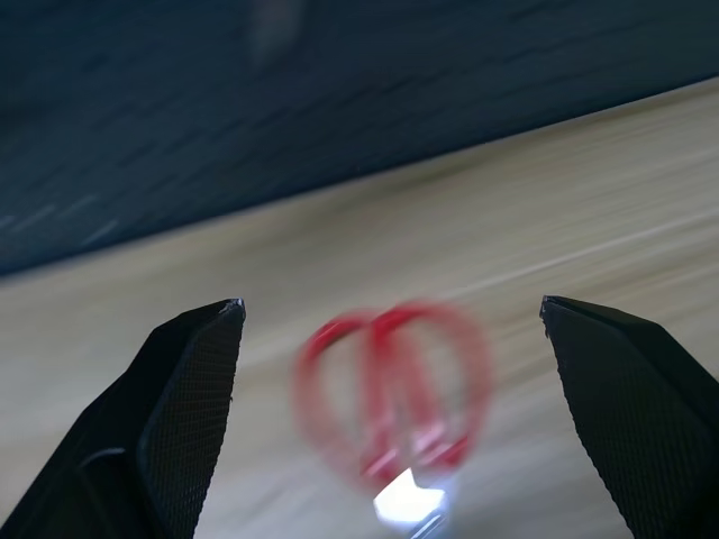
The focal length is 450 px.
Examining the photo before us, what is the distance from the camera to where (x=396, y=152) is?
277 millimetres

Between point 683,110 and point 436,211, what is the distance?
0.625ft

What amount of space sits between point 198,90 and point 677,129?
0.300 metres

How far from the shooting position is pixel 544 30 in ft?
0.768

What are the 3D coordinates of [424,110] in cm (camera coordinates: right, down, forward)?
(3.8, -9.4, 25.7)

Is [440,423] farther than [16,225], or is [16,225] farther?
[16,225]

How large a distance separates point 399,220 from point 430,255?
0.103ft

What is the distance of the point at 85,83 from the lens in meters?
0.191

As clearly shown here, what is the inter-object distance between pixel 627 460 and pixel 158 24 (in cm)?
21.3

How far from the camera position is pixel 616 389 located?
0.077 m

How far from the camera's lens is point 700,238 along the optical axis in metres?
0.246

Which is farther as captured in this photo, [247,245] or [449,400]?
[247,245]

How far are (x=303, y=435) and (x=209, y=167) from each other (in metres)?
0.154

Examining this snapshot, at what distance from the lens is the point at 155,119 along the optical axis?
0.215m

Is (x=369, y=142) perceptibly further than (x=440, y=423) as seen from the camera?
Yes

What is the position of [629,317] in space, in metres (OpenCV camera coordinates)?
(0.051, 0.009, 0.082)

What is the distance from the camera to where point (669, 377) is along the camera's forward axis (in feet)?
0.215

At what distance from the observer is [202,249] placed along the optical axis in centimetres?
27.1

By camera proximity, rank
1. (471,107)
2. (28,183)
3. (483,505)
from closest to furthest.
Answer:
1. (483,505)
2. (28,183)
3. (471,107)

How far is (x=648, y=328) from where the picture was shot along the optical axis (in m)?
0.077

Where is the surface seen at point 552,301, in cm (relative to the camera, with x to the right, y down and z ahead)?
(4.5, 0.7, 10.3)

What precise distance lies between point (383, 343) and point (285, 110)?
132 millimetres

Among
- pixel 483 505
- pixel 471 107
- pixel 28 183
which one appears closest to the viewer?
pixel 483 505
